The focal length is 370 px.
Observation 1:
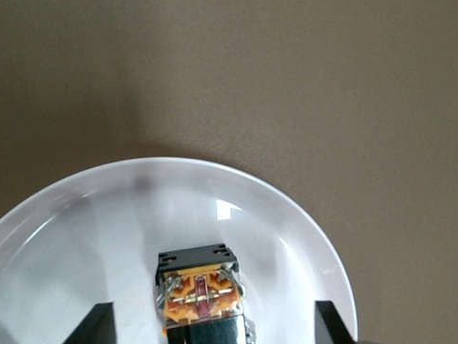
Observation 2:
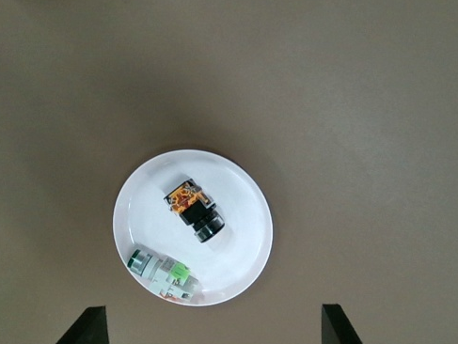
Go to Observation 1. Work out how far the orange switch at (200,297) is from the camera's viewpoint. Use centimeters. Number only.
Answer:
14.6
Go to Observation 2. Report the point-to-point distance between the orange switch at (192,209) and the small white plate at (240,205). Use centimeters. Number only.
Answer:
5.5
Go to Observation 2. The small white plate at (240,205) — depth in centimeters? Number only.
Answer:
41.1
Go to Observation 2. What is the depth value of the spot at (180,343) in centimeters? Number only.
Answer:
45.5
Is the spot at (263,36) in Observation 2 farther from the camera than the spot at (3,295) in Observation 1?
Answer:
yes
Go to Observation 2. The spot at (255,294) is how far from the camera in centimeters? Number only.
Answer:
43.2
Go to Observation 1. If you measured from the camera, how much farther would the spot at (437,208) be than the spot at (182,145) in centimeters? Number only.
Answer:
3.0
